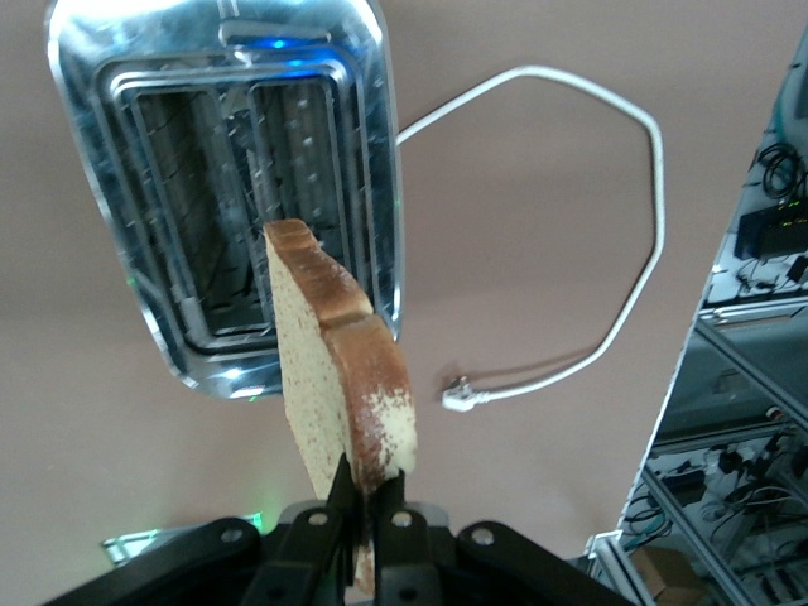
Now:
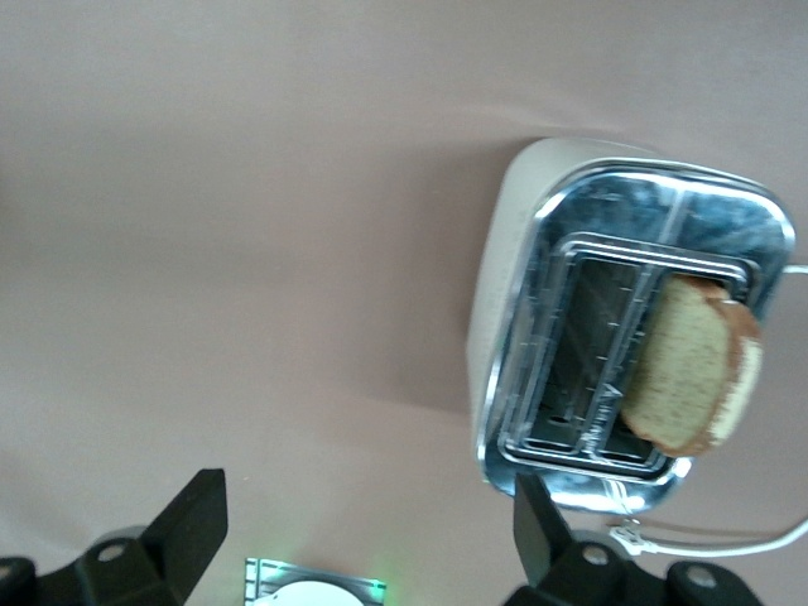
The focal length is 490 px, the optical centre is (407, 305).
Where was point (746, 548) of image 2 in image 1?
[566, 371]
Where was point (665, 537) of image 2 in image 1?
[493, 384]
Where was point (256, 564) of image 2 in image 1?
[117, 544]
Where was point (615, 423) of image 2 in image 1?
hidden
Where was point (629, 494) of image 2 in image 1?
hidden
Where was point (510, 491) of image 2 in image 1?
[226, 390]
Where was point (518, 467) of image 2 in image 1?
[225, 364]
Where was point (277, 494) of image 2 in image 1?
[96, 470]
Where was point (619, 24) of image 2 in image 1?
out of view
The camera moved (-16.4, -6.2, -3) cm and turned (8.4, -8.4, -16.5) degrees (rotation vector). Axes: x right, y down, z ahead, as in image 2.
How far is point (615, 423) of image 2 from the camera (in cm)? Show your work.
In image 1: hidden, so can't triangulate
Depth by eye: about 33.9 cm
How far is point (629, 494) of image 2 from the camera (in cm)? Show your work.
In image 1: hidden, so can't triangulate
Depth by eye: about 34.6 cm
